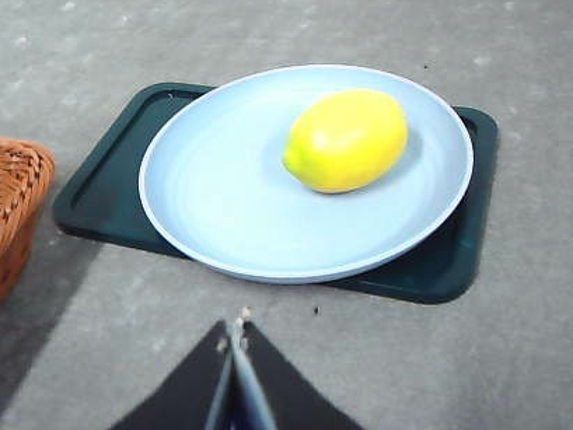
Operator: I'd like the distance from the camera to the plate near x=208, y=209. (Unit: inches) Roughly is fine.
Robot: 15 inches.
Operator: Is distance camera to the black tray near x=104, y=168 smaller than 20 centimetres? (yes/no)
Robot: No.
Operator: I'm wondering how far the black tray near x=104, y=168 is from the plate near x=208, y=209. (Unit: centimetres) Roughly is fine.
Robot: 10 centimetres.
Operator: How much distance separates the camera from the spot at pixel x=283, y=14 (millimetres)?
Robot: 574 millimetres.
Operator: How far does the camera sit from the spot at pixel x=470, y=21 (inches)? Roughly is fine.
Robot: 21 inches.
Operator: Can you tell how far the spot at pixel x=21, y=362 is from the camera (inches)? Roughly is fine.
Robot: 13 inches.
